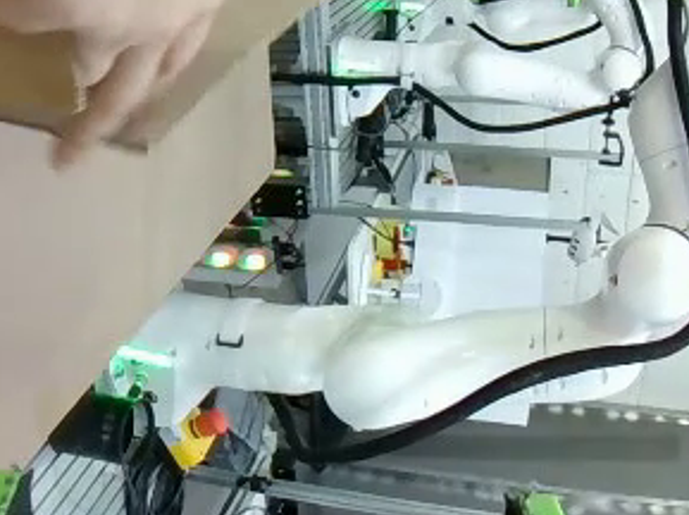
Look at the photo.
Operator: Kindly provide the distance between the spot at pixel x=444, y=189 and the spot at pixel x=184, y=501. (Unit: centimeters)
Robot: ~116.5 centimeters
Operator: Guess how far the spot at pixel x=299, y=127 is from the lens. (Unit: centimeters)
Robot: ~219.5 centimeters
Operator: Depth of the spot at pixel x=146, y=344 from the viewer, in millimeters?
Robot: ~1014 millimeters
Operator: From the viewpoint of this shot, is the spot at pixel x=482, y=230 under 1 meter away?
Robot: nope
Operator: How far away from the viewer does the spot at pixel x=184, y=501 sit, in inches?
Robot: ~53.9 inches
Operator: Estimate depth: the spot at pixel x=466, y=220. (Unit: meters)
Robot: ~1.991 meters
